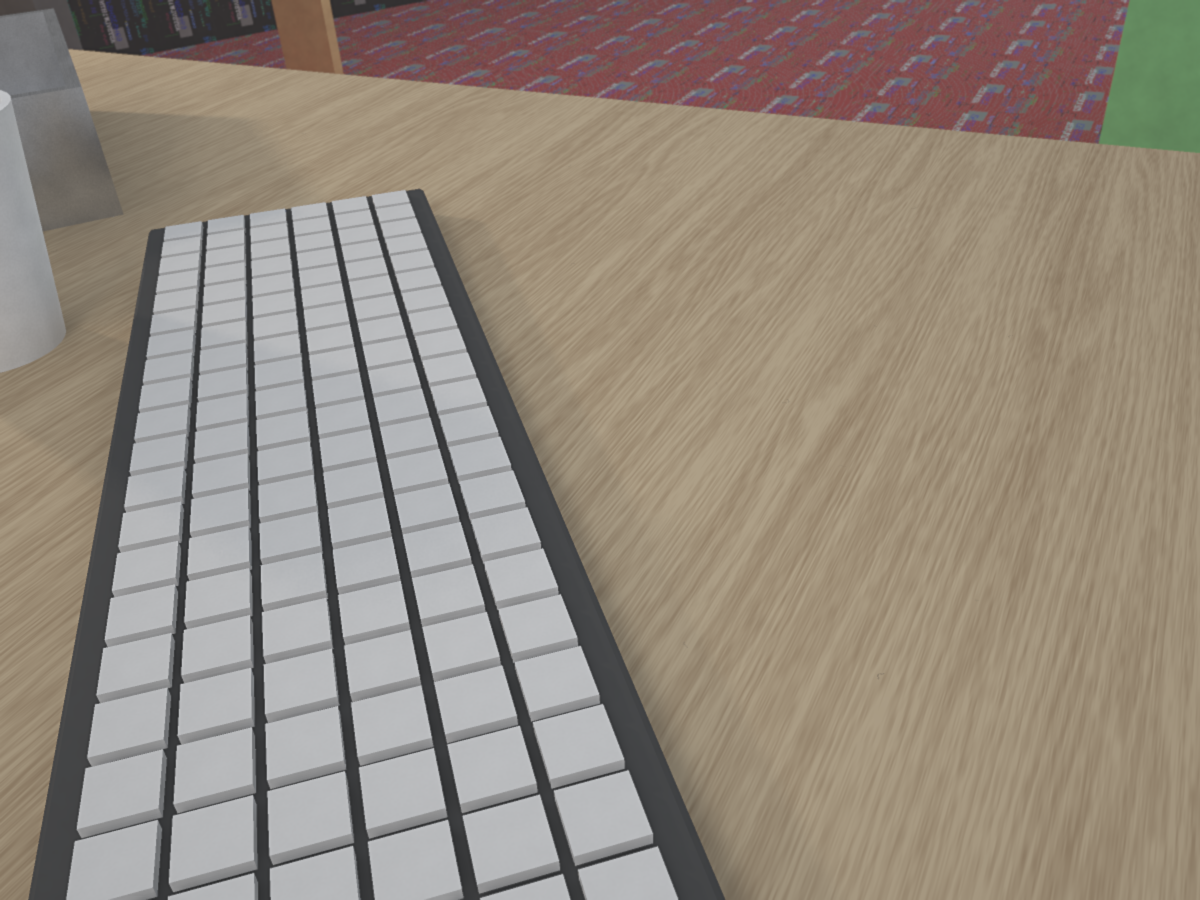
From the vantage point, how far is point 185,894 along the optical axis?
0.201 meters

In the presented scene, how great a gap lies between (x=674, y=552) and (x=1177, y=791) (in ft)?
0.442

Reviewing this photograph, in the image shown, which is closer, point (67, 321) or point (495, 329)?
point (495, 329)

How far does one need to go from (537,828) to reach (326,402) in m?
0.184

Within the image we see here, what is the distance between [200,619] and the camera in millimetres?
265

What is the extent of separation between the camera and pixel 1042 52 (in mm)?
3167

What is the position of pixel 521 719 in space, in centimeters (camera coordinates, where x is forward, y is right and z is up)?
(23.5, -1.8, -6.0)

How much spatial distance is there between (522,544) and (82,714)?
112mm

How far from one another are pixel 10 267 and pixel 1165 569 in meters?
0.405

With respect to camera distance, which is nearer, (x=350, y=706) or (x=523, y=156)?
(x=350, y=706)

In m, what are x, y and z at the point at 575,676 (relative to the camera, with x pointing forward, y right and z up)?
(0.241, -0.006, -0.052)

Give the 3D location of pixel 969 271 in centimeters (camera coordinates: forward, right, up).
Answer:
(43.9, 15.4, 7.5)

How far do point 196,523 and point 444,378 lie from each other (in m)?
0.096

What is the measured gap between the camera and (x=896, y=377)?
1.224 feet

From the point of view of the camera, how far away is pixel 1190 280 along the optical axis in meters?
0.421

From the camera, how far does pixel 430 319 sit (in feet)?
1.290

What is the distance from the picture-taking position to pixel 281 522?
0.295 metres

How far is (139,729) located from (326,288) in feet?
0.738

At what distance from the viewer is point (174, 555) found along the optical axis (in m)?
0.286

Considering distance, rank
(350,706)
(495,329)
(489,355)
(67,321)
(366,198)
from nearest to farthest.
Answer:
(350,706) < (489,355) < (495,329) < (67,321) < (366,198)

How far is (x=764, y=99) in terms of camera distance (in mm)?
2935

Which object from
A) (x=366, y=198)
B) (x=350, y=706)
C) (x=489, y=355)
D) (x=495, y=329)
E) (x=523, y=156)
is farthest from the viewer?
(x=523, y=156)

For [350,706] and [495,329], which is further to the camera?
[495,329]
